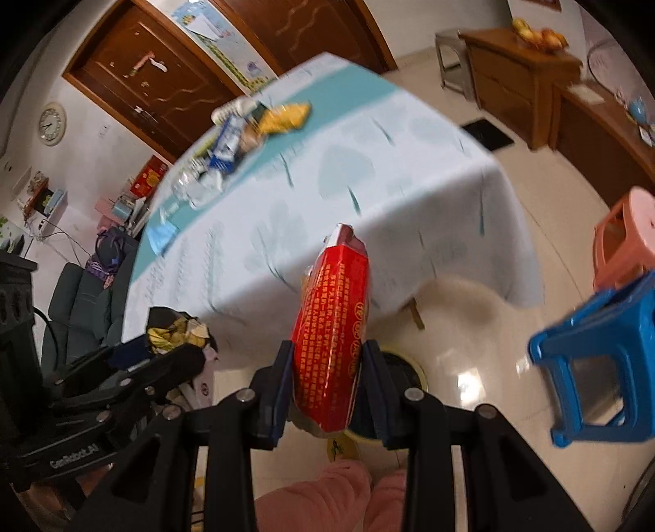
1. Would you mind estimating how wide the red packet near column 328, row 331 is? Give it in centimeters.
3.1 cm
